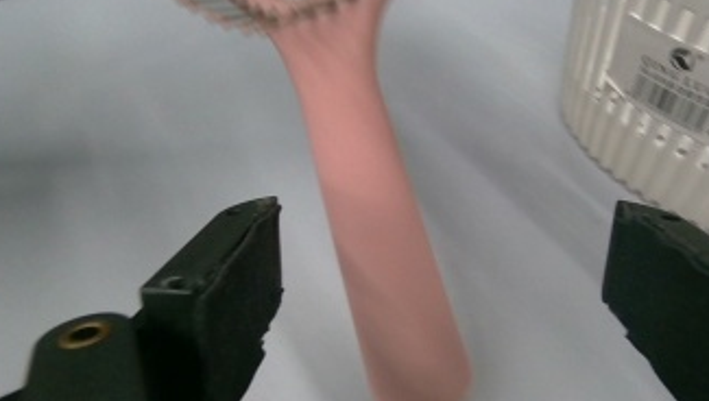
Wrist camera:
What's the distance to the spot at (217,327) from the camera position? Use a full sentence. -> The camera sees the spot at (217,327) at a depth of 6.9 cm.
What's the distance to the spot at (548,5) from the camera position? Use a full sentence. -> The camera sees the spot at (548,5) at a depth of 28.5 cm.
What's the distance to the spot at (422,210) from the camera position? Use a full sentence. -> The camera sees the spot at (422,210) at a depth of 20.2 cm.
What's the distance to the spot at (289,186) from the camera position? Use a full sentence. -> The camera sees the spot at (289,186) at a depth of 22.4 cm.
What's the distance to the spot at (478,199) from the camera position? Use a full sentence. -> The camera sees the spot at (478,199) at a depth of 20.1 cm.
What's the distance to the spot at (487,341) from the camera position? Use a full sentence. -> The camera sees the spot at (487,341) at a depth of 16.3 cm.
